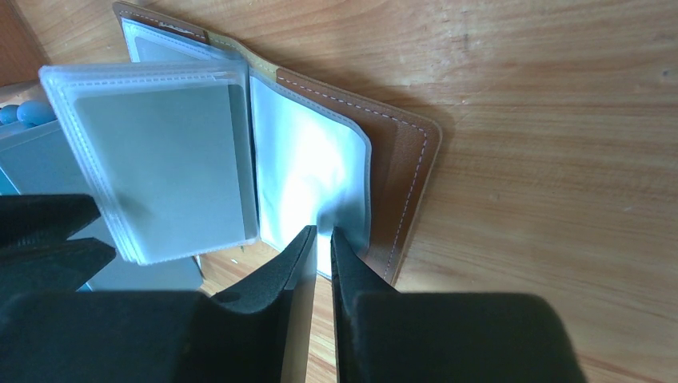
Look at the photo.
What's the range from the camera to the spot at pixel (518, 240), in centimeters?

10.3 centimeters.

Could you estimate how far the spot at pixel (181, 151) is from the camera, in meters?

0.131 meters.

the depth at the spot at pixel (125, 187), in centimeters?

12.9 centimeters.

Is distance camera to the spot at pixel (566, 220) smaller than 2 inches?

No.

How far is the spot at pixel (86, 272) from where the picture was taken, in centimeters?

13.0 centimeters.

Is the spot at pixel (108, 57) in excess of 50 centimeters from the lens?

No.

